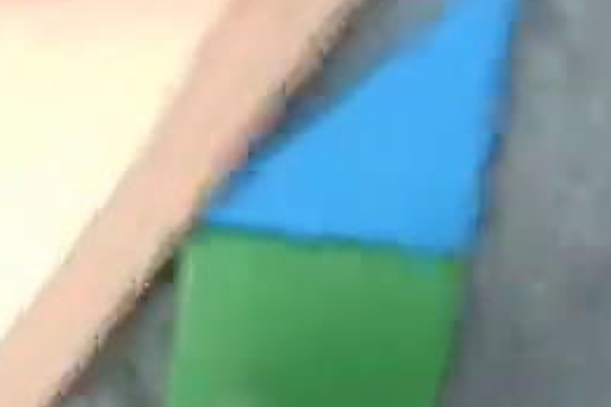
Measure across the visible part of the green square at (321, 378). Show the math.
Actual size ≈ 3.5 cm
Edges: (174, 362), (439, 391)
Size in the image = √((439 − 174)² + (391 − 362)²) = 267 px
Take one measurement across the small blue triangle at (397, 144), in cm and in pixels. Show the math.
Actual size ≈ 2.5 cm
Edges: (352, 88), (476, 240)
Size in the image = √((476 − 352)² + (240 − 88)²) = 196 px
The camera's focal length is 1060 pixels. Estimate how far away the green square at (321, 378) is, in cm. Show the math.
Distance from the camera = focal length × actual size / size in the image = 1060 × 3.5 / 267 = 13.9 cm
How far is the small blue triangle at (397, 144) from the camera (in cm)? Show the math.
Distance from the camera = focal length × actual size / size in the image = 1060 × 2.5 / 196 = 13.5 cm
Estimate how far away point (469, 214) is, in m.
0.132
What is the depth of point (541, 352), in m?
0.144
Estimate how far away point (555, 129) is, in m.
0.135
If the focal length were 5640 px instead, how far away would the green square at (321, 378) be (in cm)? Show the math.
Distance from the camera = focal length × actual size / size in the image = 5640 × 3.5 / 267 = 73.9 cm
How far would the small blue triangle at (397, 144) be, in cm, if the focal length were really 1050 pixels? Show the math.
Distance from the camera = focal length × actual size / size in the image = 1050 × 2.5 / 196 = 13.4 cm
